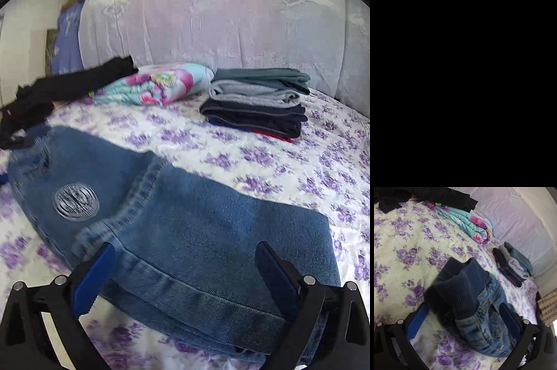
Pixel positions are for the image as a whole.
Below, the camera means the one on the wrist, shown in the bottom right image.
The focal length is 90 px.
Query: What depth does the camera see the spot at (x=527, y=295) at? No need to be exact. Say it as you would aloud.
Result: seven hundred eighty-two millimetres
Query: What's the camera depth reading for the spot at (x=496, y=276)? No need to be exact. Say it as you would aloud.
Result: three hundred sixty-four millimetres
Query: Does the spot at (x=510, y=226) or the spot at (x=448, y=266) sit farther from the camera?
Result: the spot at (x=510, y=226)
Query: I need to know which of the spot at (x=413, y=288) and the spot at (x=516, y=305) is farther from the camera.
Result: the spot at (x=516, y=305)
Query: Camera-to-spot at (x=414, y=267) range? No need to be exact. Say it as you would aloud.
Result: one hundred twenty millimetres
